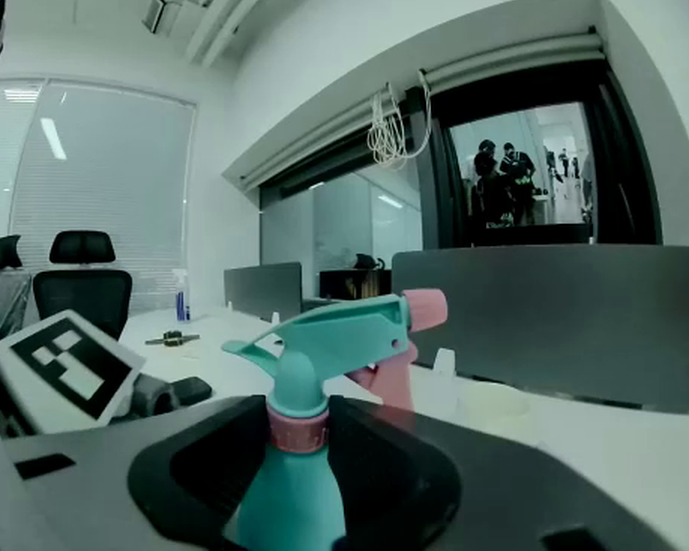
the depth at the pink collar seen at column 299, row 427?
8.5 cm
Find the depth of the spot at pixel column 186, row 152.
130.1 cm
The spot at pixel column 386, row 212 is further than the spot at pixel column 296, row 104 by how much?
174.5 cm
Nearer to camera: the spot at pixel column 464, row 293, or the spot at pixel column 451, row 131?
the spot at pixel column 464, row 293
